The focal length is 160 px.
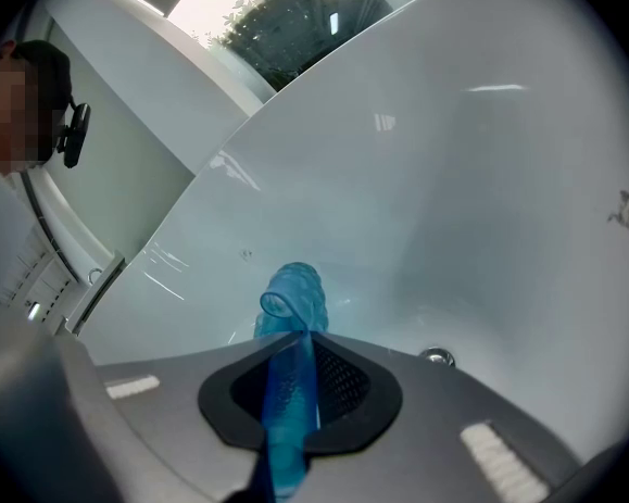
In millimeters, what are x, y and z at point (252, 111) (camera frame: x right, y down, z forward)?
(-103, -242, 221)

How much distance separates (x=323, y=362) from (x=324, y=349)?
0.012 m

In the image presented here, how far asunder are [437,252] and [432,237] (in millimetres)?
37

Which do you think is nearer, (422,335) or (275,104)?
(275,104)

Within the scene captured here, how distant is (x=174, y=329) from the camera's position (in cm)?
42.9

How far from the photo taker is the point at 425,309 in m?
0.343

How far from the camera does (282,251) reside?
0.345 metres

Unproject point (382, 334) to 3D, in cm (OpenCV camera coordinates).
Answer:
(19.0, 22.6, 40.7)

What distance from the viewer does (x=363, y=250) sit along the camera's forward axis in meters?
0.305

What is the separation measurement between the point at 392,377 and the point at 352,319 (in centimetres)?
38.4

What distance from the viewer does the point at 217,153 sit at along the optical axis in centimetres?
26.9

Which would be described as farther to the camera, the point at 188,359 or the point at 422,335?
the point at 422,335

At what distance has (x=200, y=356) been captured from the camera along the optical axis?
0.061 metres

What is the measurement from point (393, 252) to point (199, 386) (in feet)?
1.052

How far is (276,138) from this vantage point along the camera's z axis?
25.2cm

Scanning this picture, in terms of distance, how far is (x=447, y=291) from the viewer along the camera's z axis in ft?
1.010

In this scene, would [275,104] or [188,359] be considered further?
[275,104]

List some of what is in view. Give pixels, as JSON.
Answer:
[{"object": "bright window", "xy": [282, 23]}]
